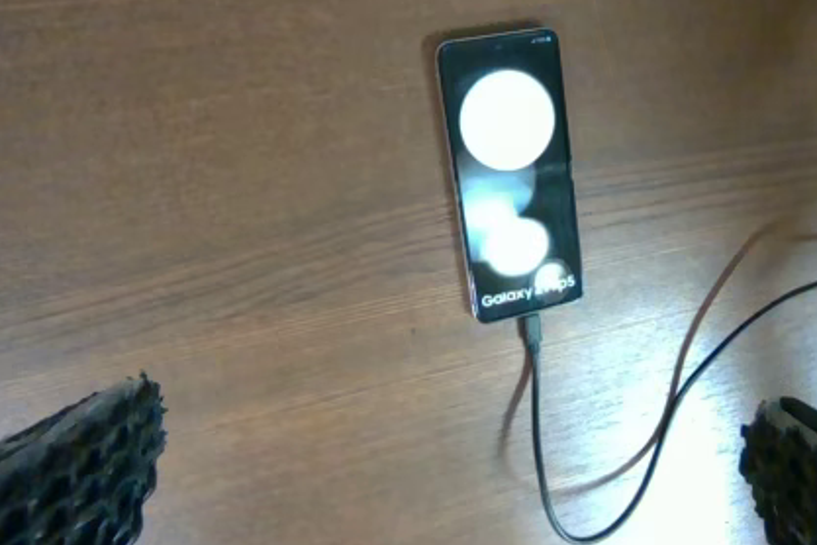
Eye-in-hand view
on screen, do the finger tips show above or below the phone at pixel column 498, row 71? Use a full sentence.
The finger tips appear below the phone at pixel column 498, row 71 in the picture.

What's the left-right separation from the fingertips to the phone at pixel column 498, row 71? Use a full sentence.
The sideways correction needed to align the end effector with the phone at pixel column 498, row 71 is 17 millimeters right.

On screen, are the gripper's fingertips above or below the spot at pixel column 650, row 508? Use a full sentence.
The gripper's fingertips appear above the spot at pixel column 650, row 508 in the frame.

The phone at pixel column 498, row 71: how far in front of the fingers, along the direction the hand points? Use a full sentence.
The fingertips would draw even with the phone at pixel column 498, row 71 after a forward move of 278 millimeters.

